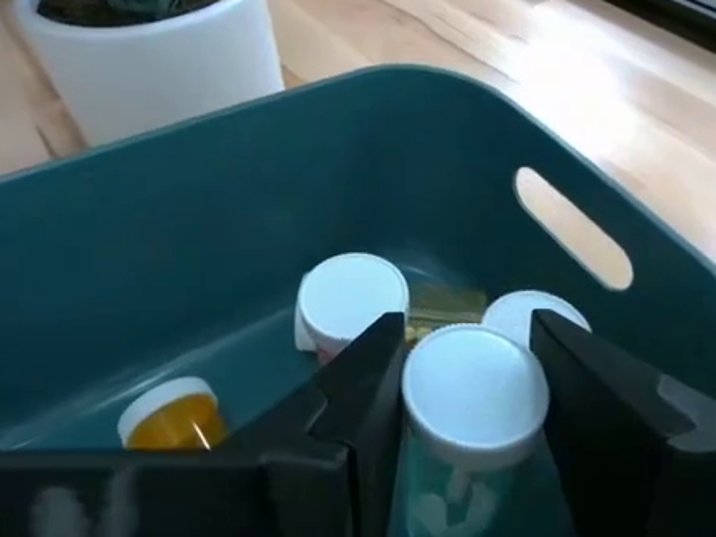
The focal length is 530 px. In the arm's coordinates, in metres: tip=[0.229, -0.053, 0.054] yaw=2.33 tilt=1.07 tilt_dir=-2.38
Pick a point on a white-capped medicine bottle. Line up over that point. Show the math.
White-capped medicine bottle: at (473, 389)
Going straight down, the gripper lands at: (479, 338)
Gap right in the image ≈ -0.003 m
Gap up in the image ≈ -0.018 m
Image right, in the arm's axes = (cos(yaw), sin(yaw)) = (cos(2.33), sin(2.33)) = (-0.688, 0.725)
Image up, in the arm's axes = (-sin(yaw), cos(yaw)) = (-0.725, -0.688)
Move = gap right × image right + gap up × image up = -0.003 × (-0.688, 0.725) + (-0.018) × (-0.725, -0.688) = (0.015, 0.010) m
New position = tip + move = (0.229, -0.053) + (0.015, 0.010) = (0.244, -0.043) m
Length of the move = √(0.015² + 0.010²) = 0.018 m
Lined up already (within 0.02 m)? 0.018 < 0.02, so yes
